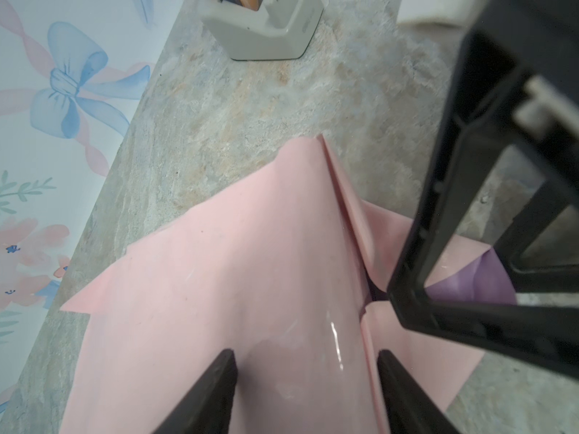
### Looking at the image, how far left or right of the fingertips is the wrapping paper at (x=247, y=279)?
29 mm left.

### Along the approach direction, how far must the gripper still advance to reach the wrapping paper at (x=247, y=279)?
26 mm.

### camera image wise should i go up or down to be aiming at the wrapping paper at (x=247, y=279)
Up.

